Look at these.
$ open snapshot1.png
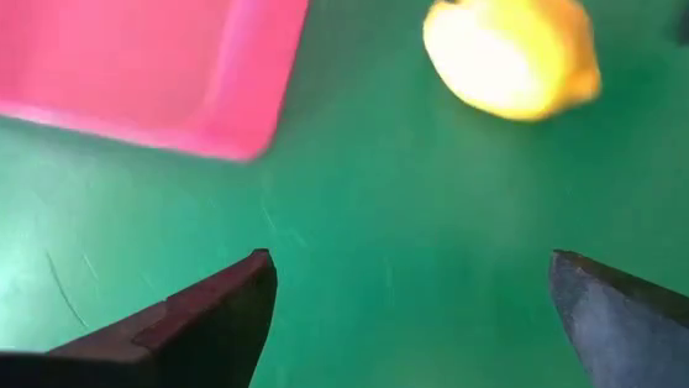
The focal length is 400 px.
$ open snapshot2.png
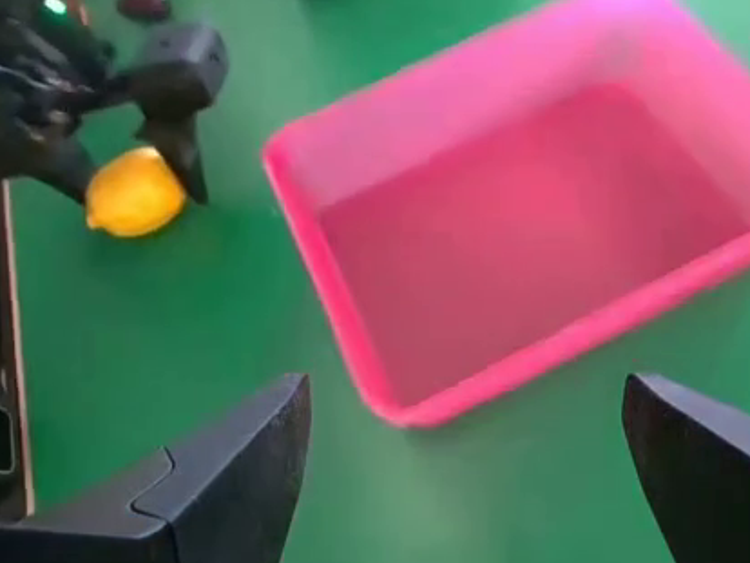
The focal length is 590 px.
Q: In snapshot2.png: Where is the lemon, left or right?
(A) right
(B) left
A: B
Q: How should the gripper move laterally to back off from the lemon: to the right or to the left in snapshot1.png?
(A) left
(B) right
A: A
